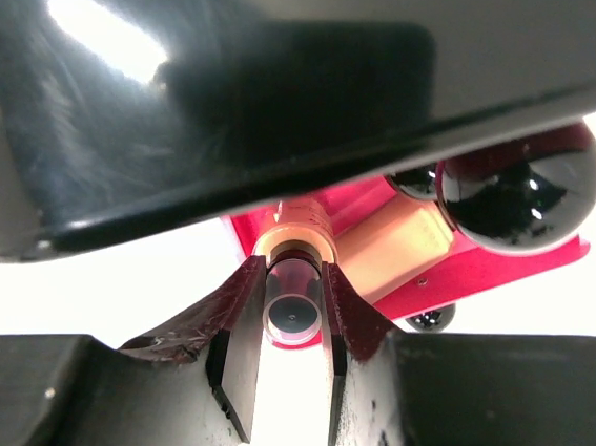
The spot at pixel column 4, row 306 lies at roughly 24.8cm from the camera.
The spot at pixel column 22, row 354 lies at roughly 3.3cm from the camera.
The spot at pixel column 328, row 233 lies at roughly 16.5cm from the camera.
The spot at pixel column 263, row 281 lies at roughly 11.9cm from the camera.
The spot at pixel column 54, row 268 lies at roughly 24.3cm from the camera.
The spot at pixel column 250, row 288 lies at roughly 11.0cm from the camera.
